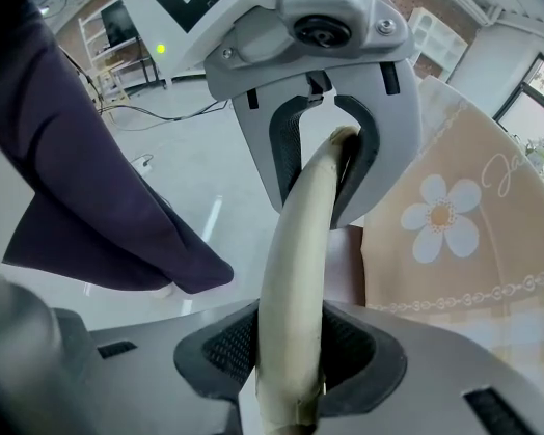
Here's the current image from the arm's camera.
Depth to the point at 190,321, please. around 65 mm
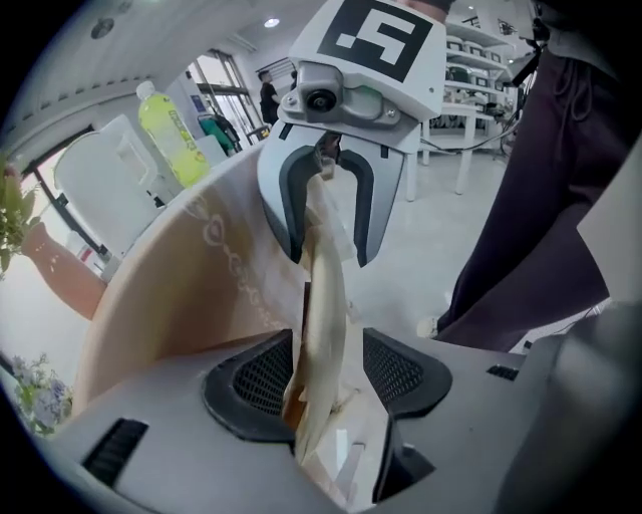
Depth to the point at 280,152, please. around 96 mm
